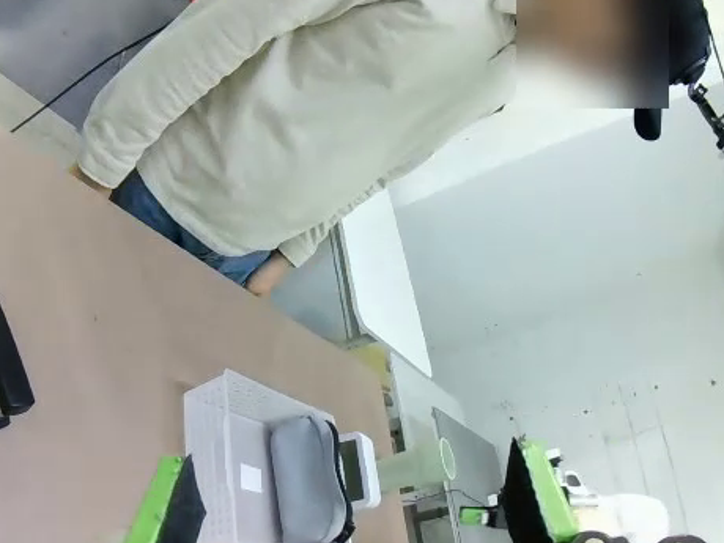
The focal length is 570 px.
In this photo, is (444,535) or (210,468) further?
(444,535)

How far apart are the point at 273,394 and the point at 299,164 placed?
31.2 cm

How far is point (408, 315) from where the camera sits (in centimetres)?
181.4

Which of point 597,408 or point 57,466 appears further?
point 597,408

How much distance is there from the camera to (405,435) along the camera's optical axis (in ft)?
6.470

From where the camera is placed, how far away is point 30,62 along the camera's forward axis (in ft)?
4.898

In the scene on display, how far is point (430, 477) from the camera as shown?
1097 mm

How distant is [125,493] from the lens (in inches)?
20.52

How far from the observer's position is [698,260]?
11.222 ft

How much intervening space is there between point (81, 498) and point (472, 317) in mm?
3535

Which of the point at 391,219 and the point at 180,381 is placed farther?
the point at 391,219

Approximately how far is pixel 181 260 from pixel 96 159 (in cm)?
20.1

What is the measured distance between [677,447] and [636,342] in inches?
29.48

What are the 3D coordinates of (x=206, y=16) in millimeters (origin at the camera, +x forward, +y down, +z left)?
(580, -289, 169)

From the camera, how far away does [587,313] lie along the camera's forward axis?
12.121 ft

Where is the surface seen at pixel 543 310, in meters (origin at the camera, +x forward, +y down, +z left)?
(3.809, 0.261, -1.268)

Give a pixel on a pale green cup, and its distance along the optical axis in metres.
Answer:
(419, 463), 1.113 metres

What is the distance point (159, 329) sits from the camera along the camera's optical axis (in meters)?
0.678

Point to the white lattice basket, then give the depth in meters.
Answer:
(217, 427), 0.638 meters
